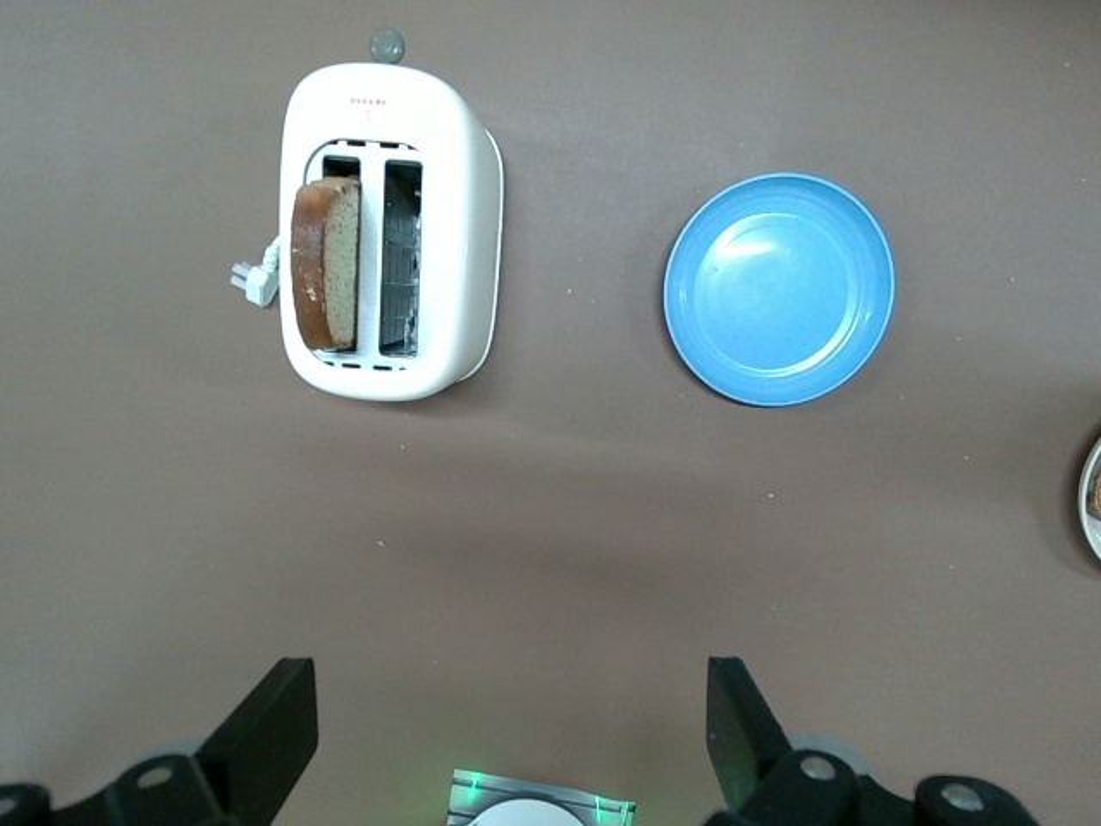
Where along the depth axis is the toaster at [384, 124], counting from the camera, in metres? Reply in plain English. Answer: Looking through the camera, the toaster at [384, 124] is about 0.428 metres away.
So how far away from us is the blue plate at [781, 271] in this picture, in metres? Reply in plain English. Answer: The blue plate at [781, 271] sits 0.585 metres from the camera.
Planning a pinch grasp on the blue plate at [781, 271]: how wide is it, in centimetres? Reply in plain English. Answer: Measured across, the blue plate at [781, 271] comes to 19.7 centimetres.
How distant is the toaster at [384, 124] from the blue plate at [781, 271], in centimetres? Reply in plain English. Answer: Measured point to point, the blue plate at [781, 271] and the toaster at [384, 124] are 35.2 centimetres apart.
